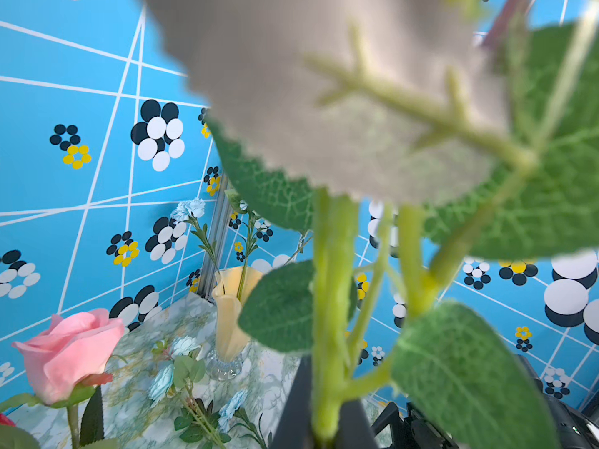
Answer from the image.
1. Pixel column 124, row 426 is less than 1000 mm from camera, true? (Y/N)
Y
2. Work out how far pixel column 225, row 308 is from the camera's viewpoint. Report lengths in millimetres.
610 mm
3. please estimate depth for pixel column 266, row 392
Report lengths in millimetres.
709 mm
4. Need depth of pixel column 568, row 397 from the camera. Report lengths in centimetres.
62.2 cm
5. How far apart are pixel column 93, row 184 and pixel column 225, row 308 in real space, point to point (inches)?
12.6 in
